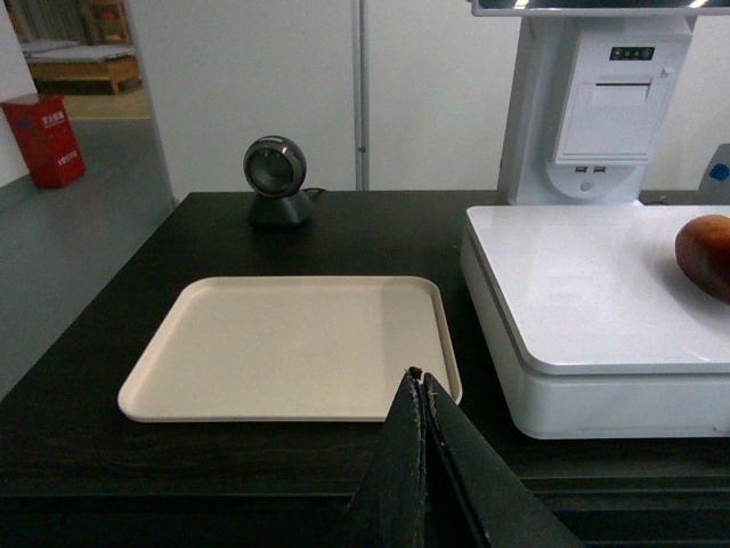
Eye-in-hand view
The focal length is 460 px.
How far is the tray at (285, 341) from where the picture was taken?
Its depth is about 47.7 cm.

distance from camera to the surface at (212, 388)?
It's 42.1 cm away.

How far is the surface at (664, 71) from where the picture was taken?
I'd estimate 51.4 cm.

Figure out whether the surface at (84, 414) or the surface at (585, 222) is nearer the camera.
The surface at (84, 414) is closer to the camera.

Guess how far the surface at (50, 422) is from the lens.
39.2 cm from the camera.

